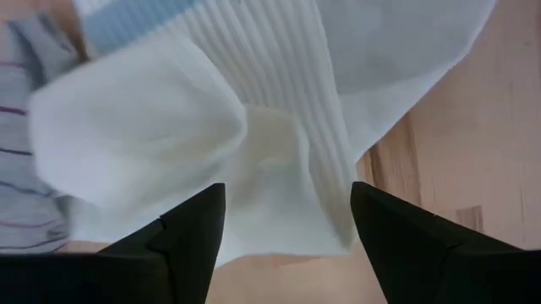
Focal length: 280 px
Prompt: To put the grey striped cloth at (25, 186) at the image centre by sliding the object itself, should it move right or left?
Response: right

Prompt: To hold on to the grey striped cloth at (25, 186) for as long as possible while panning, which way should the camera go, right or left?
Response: left

